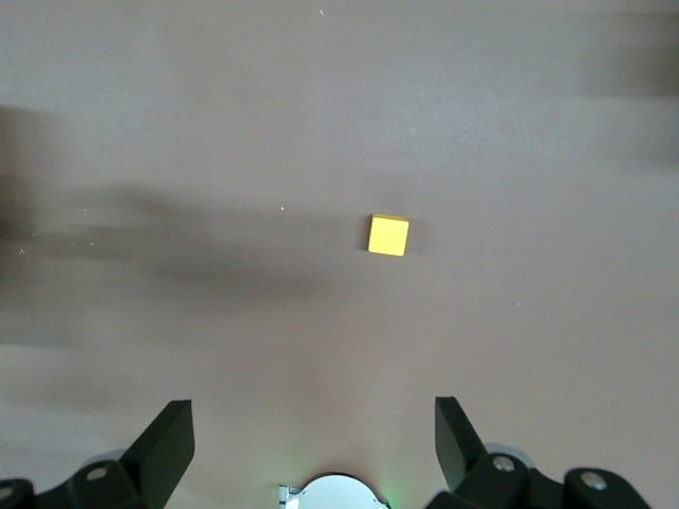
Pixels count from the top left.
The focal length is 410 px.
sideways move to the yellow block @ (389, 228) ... 81 millimetres right
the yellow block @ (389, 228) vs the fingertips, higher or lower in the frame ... higher
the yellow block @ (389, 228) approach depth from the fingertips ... 414 millimetres
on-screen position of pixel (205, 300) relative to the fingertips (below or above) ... above
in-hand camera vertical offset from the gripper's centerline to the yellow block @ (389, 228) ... 51 millimetres up
